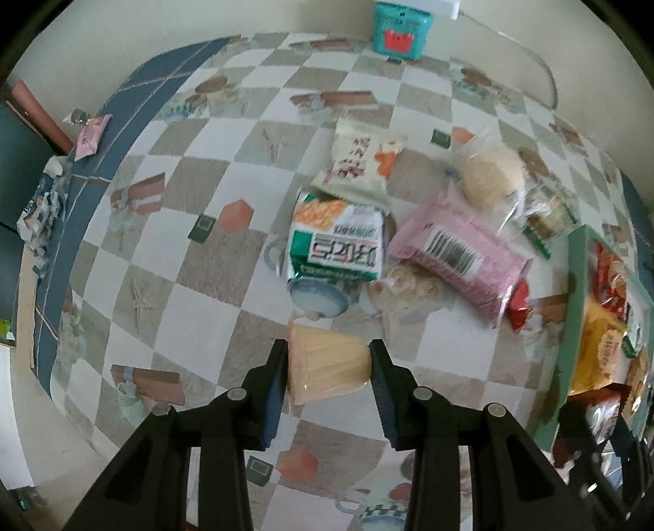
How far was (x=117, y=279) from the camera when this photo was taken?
187mm

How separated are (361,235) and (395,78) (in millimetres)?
243

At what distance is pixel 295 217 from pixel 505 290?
154mm

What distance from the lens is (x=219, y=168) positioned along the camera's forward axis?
0.704 feet

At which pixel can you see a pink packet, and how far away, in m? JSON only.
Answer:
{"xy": [459, 247], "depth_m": 0.150}

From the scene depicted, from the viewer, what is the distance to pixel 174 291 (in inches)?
7.18

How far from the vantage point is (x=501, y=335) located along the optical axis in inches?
6.46

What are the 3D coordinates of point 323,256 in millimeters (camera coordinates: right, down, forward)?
(-2, -6, 158)

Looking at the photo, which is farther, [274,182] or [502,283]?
[274,182]

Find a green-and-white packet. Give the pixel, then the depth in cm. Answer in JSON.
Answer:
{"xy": [339, 242], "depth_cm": 16.1}

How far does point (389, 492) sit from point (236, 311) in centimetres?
18.6

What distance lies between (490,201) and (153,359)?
0.986 feet

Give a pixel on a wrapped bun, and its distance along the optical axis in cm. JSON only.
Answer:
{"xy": [491, 174], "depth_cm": 16.0}

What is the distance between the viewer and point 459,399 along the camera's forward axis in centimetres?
15.2

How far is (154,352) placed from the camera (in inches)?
6.61

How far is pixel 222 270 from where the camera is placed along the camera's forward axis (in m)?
0.186

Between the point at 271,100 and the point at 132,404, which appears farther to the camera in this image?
the point at 271,100

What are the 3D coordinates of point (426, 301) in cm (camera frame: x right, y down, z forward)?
(7.2, 2.6, 17.5)

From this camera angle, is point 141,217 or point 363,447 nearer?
point 363,447

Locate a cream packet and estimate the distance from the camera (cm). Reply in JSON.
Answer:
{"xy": [358, 162], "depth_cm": 18.7}

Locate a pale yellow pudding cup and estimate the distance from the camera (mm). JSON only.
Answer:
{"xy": [327, 363], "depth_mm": 102}

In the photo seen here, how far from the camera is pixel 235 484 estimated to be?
37 millimetres

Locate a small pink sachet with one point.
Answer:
(91, 135)
